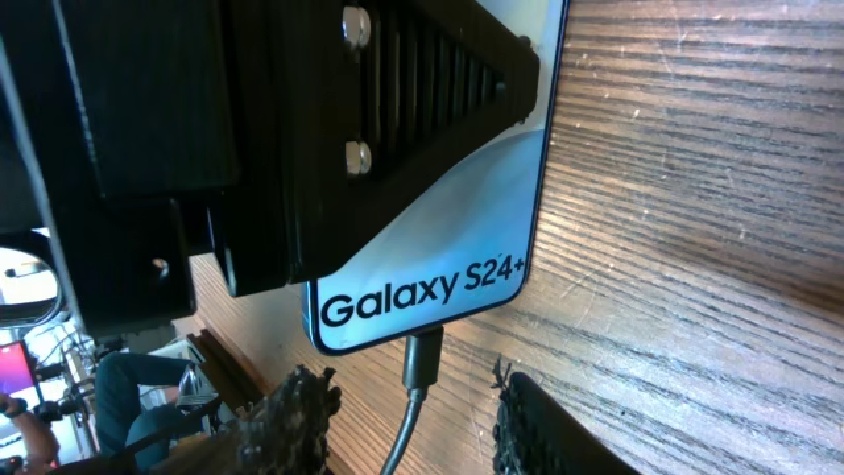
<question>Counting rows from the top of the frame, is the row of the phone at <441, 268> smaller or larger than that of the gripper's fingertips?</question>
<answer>Smaller</answer>
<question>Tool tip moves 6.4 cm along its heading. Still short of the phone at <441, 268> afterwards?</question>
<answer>No</answer>
